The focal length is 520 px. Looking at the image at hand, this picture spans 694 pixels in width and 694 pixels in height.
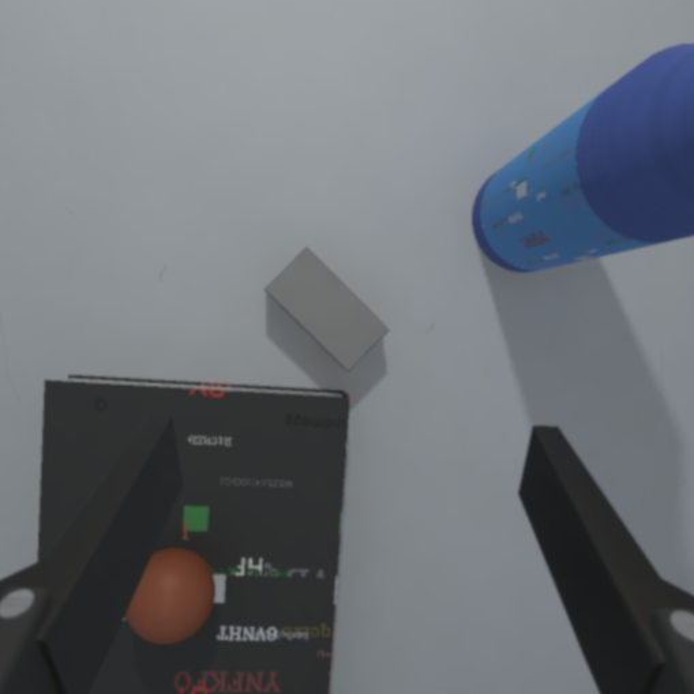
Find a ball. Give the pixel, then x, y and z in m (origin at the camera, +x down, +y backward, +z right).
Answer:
[172, 596], at (0.114, -0.233, -0.080)

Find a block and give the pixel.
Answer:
(326,308)

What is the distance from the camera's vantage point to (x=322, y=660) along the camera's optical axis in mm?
283

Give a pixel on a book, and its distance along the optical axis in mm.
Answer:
(247, 536), 276 mm

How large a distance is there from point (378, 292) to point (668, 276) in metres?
0.184

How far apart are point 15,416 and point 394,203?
0.820ft

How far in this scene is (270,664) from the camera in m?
0.280

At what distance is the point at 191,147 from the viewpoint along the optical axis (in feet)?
0.961

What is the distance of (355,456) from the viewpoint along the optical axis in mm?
310

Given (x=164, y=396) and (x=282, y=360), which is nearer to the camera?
(x=164, y=396)

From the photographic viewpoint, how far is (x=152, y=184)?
291 mm

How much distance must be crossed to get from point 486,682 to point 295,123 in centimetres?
36.3

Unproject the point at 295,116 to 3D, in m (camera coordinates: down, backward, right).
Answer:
(-0.133, -0.298, -0.030)

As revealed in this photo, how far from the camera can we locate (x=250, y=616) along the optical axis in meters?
0.278

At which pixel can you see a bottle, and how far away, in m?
[614, 171], 0.179 m

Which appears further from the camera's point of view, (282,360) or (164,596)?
(282,360)

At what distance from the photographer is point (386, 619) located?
0.317 m

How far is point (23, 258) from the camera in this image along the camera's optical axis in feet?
0.937

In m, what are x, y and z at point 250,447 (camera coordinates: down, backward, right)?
(0.054, -0.274, -0.052)
